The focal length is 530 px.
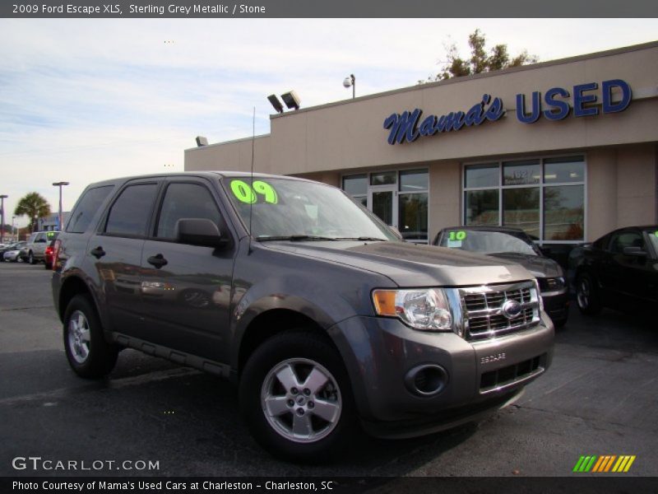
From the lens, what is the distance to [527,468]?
123 inches

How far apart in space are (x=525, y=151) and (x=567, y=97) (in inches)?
54.7

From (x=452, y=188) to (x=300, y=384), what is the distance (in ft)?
39.2

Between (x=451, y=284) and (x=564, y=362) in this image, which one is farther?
(x=564, y=362)

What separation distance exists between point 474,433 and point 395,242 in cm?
149

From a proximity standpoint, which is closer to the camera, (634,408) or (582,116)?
(634,408)

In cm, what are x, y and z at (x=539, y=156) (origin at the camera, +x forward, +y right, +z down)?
(1277, 504, -217)

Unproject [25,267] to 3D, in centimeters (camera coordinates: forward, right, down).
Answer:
(2692, -1530, 101)

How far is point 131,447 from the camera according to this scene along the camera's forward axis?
11.1 ft

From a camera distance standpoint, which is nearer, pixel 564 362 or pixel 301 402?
pixel 301 402

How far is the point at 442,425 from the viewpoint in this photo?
2.91m

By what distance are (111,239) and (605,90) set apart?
34.3 feet

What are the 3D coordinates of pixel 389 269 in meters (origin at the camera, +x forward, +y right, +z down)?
(2.99, 0.34, 0.13)

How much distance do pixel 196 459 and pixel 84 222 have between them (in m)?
2.97

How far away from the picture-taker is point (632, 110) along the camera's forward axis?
10906 mm

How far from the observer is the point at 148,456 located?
3.23 meters

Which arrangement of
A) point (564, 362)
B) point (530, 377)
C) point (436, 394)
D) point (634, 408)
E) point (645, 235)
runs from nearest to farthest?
point (436, 394)
point (530, 377)
point (634, 408)
point (564, 362)
point (645, 235)

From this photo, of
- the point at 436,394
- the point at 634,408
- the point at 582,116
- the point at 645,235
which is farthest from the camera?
the point at 582,116

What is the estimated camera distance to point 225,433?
3641mm

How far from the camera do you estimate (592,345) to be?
6734 mm

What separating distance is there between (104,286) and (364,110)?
1179 cm

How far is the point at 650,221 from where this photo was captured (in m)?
11.4

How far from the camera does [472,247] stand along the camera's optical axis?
28.2 ft
